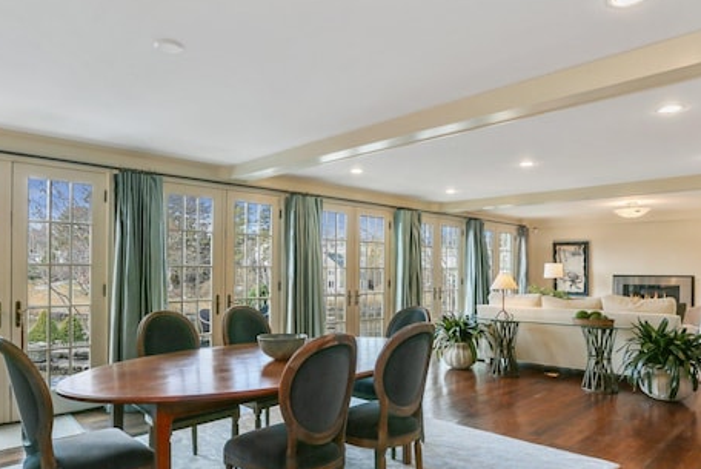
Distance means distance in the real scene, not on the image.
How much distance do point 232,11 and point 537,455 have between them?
10.6 ft

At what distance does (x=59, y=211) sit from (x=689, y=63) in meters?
4.55

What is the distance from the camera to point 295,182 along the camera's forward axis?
595cm

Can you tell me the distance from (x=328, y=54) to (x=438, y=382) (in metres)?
3.92

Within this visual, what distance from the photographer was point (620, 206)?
7641mm

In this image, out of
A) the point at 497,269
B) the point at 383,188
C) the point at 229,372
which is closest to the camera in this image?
the point at 229,372

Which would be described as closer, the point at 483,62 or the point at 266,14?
the point at 266,14

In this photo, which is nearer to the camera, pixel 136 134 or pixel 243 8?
pixel 243 8

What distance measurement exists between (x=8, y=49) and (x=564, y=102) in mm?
2969

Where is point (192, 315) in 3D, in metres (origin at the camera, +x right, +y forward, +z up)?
(-1.63, 5.01, -0.85)

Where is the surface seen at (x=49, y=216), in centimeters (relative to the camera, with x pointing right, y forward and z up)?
(-257, 419, 15)

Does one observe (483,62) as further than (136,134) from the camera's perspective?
No

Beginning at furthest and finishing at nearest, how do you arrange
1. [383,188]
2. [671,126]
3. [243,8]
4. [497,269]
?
1. [497,269]
2. [383,188]
3. [671,126]
4. [243,8]

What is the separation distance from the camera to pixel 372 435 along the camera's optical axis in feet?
8.22

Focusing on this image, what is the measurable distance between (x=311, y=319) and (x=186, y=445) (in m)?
2.51

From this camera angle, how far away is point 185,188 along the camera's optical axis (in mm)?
4999

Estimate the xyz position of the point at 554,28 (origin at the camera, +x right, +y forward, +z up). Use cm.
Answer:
(94, 233, 94)

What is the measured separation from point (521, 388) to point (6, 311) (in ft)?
16.1

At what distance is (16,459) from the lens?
3.21 m

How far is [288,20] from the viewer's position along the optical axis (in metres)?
2.30

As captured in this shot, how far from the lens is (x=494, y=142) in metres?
4.37

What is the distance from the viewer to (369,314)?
6.95 meters

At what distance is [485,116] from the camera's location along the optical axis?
3.12m
